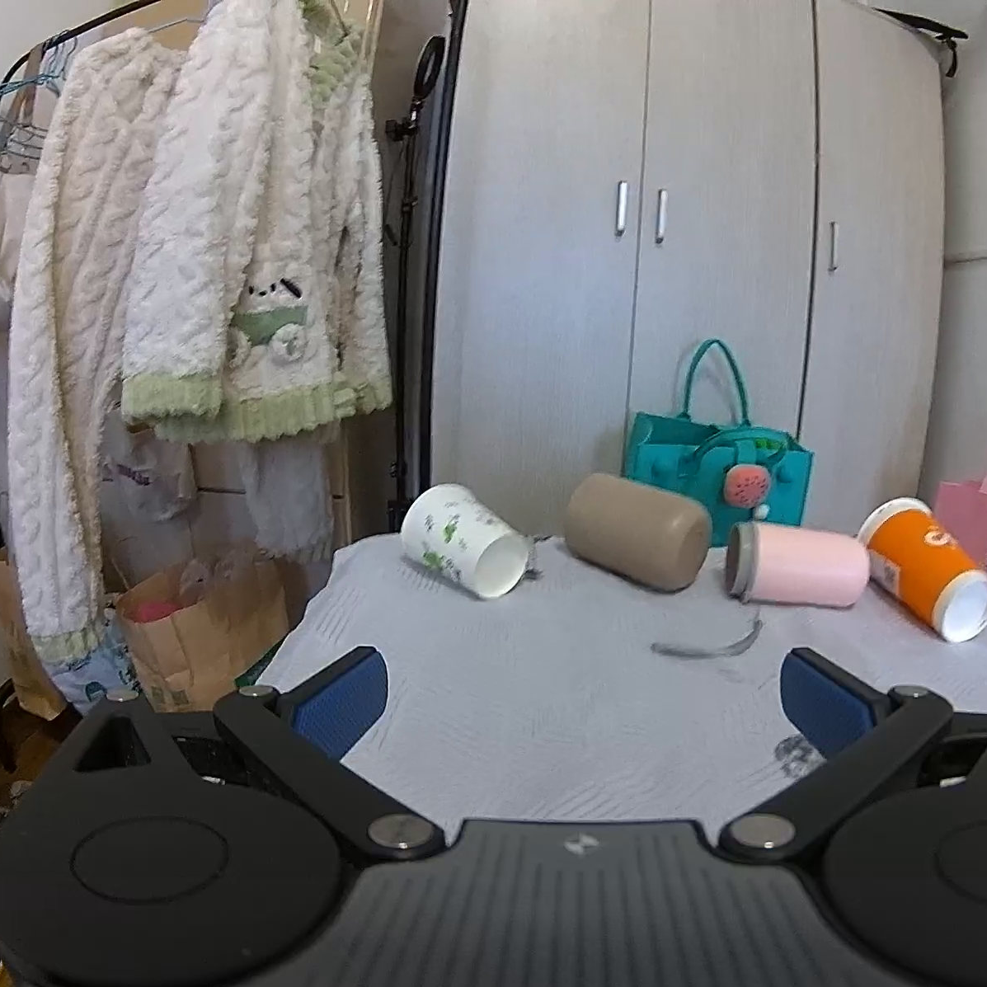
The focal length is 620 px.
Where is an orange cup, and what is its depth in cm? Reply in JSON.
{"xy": [920, 563], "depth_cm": 44.9}
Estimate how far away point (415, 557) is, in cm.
47.1
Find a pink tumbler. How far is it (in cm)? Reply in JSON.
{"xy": [773, 563], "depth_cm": 45.4}
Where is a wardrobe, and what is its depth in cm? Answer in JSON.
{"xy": [663, 176], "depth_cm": 96.6}
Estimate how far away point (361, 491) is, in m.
1.25
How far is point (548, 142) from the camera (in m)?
0.92
